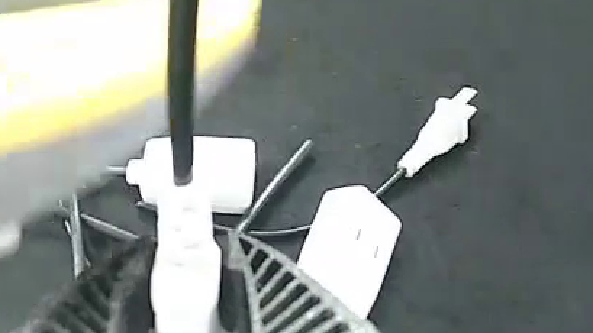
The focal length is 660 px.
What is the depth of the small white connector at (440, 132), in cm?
30.5
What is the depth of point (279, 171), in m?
0.301
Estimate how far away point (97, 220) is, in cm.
28.7
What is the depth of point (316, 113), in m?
0.322
